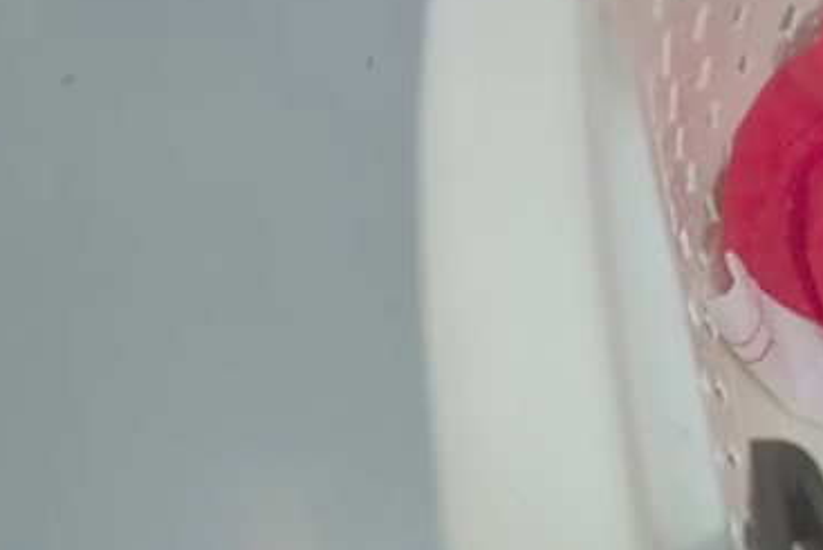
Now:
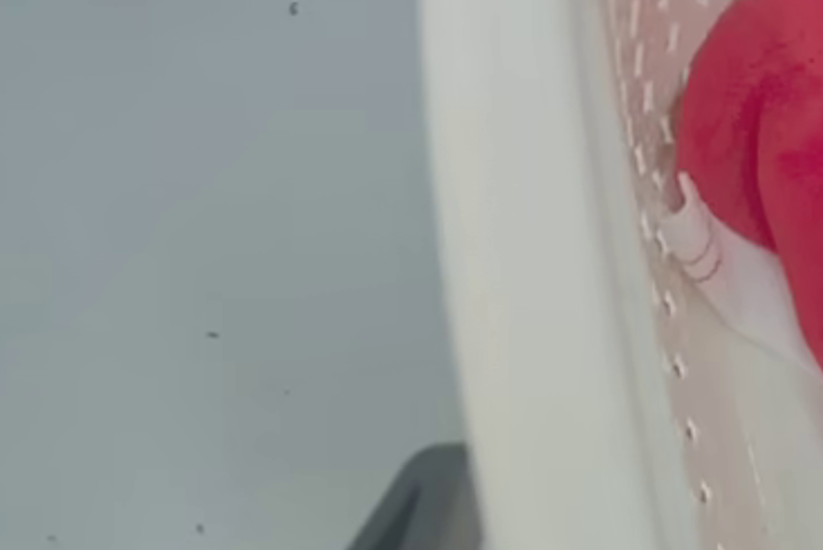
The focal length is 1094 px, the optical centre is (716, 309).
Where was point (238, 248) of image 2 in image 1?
out of view
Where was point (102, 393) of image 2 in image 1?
out of view
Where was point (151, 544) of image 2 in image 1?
out of view
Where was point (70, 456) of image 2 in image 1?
out of view
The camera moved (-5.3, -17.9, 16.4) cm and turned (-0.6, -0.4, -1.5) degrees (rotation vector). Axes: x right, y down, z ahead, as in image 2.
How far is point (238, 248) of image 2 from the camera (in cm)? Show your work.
Match in image 1: out of view, so can't triangulate
Depth ≈ 23.1 cm
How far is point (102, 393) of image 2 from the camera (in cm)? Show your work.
Match in image 1: out of view, so can't triangulate
Depth ≈ 22.7 cm
